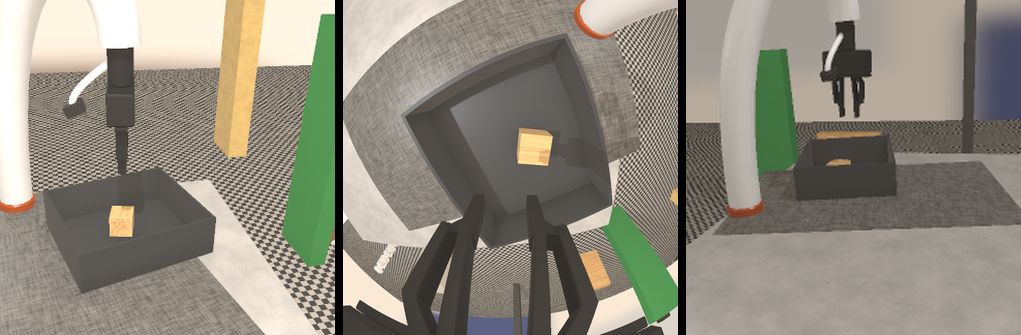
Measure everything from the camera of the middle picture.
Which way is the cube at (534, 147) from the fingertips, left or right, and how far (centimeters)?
right by 3.9 cm
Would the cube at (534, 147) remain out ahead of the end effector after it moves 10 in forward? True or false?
false
